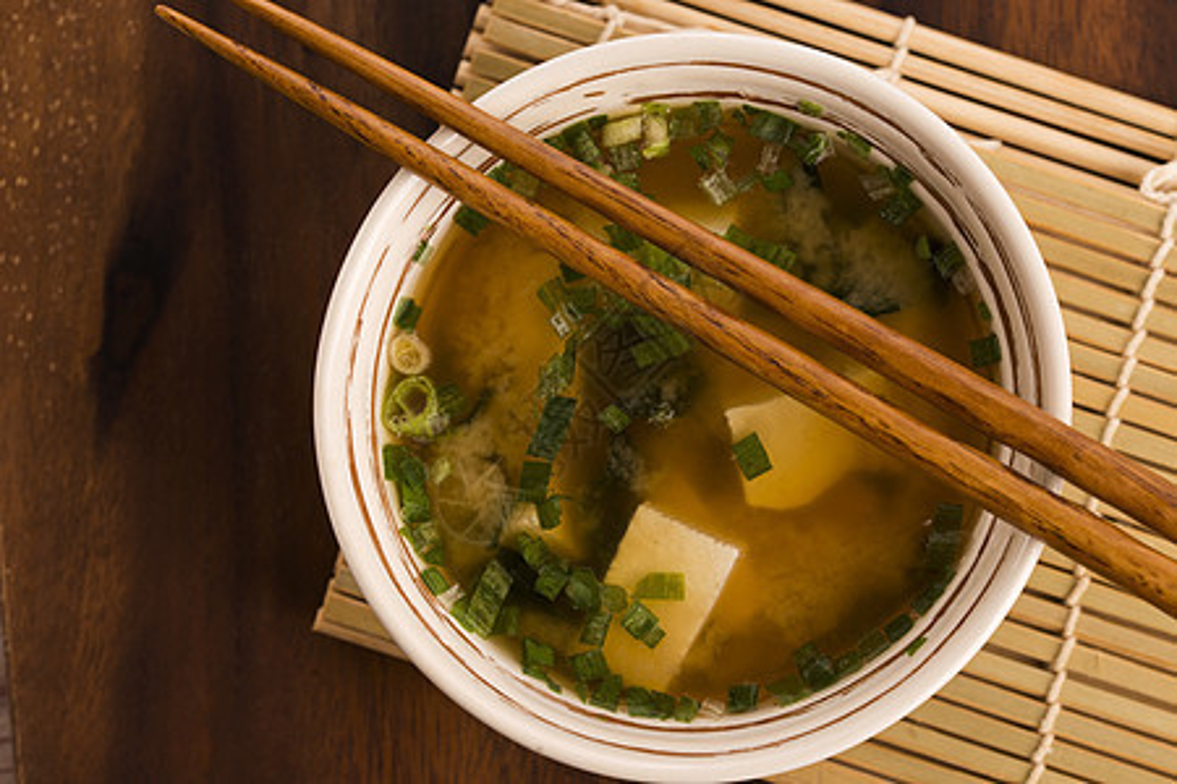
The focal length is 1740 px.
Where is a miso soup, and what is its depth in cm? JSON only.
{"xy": [678, 437], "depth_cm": 27.6}
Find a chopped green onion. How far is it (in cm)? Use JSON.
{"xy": [487, 599], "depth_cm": 27.6}
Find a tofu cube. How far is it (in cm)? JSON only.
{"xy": [673, 615], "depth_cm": 27.4}
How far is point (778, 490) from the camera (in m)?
0.272
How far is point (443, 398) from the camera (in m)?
0.277
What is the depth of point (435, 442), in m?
0.279
